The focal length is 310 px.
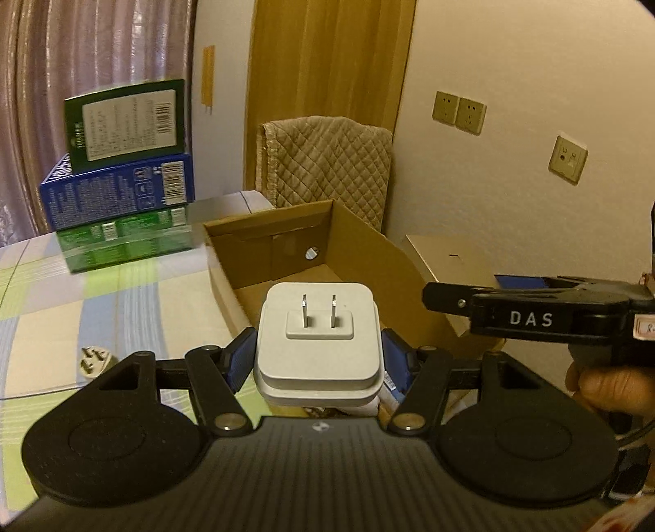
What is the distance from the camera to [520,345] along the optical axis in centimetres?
70.2

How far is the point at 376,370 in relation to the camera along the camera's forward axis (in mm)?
119

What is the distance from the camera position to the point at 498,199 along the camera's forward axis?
694 millimetres

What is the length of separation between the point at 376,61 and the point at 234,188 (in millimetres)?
559

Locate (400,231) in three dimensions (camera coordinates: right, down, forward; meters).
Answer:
(0.274, -0.100, 1.038)

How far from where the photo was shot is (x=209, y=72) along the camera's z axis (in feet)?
2.743

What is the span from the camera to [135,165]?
0.405 m

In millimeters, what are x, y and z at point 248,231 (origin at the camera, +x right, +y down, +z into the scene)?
(-104, -41, 425)

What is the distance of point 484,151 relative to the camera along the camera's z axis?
68.7 cm

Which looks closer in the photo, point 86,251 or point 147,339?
point 147,339

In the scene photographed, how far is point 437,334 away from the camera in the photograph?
35.5 cm

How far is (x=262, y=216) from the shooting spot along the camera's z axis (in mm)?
426

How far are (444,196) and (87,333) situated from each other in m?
0.920

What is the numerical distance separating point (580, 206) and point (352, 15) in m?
0.741

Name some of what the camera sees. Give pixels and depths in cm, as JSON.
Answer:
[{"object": "white square plug adapter", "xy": [317, 348], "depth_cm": 12.8}, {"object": "open cardboard box", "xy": [369, 242], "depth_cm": 43.4}, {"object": "small beige plug", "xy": [92, 360], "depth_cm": 29.9}, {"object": "checked tablecloth", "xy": [123, 303], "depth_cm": 41.3}, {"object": "quilted cover", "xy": [328, 164], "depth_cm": 79.2}]

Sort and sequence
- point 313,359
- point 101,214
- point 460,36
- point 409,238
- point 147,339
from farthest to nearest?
1. point 460,36
2. point 101,214
3. point 147,339
4. point 409,238
5. point 313,359

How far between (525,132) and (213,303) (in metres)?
0.770

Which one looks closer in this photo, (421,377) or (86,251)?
(421,377)
